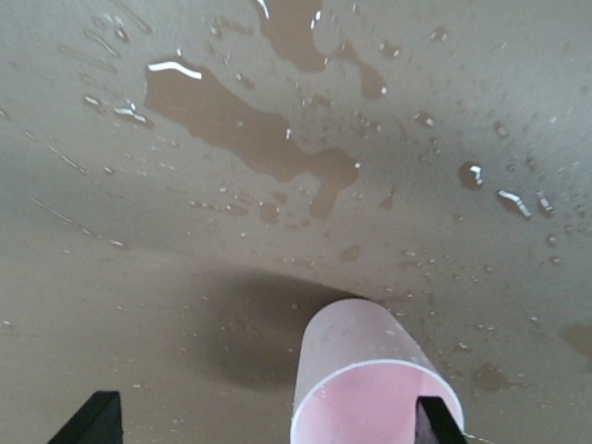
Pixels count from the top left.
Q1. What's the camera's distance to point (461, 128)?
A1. around 26.2 cm

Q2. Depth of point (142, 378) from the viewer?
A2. around 30.0 cm

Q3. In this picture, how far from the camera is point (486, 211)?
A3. around 27.6 cm

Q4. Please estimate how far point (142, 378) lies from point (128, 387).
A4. around 1.1 cm

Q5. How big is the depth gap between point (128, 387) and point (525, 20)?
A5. around 5.4 cm

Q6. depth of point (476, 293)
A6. around 29.0 cm

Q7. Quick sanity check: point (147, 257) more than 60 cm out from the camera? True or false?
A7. false

